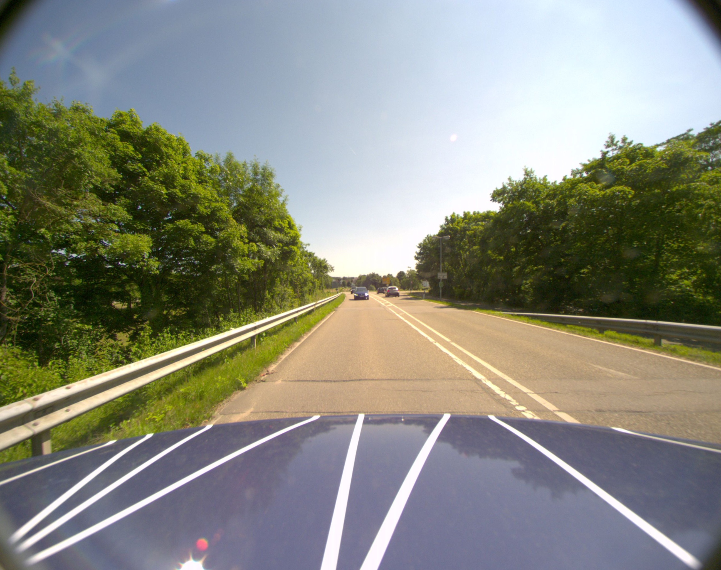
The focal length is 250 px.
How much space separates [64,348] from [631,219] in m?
23.1

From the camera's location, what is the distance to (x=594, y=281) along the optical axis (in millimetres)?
14115

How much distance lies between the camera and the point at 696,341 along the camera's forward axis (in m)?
4.99

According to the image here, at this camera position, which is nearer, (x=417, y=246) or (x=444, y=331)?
(x=444, y=331)

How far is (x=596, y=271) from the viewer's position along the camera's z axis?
14.3 meters

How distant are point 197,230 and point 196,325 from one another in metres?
6.37

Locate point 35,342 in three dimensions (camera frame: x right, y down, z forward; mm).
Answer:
(-11141, 1873, 8647)

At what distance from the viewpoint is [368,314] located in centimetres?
1459

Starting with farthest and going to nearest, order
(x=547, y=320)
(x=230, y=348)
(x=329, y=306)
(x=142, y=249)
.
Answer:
(x=329, y=306) → (x=547, y=320) → (x=142, y=249) → (x=230, y=348)

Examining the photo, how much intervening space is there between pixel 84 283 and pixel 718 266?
26243mm

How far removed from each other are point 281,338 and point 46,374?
15.3 ft

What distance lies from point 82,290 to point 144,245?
6.41 metres

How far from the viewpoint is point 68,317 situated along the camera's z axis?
8175mm

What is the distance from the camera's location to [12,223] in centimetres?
634

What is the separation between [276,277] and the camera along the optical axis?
720 inches

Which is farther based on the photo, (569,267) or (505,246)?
(505,246)

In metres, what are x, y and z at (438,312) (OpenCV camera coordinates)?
(4.24, 1.35, 14.01)

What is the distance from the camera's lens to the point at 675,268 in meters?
9.29

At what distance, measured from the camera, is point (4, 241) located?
574 cm

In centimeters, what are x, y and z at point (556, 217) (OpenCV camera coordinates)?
(1174, -424, 1526)

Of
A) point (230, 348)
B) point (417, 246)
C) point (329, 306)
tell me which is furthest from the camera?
point (417, 246)

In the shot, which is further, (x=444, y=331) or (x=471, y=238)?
(x=471, y=238)

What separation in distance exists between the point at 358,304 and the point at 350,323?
41.4 feet
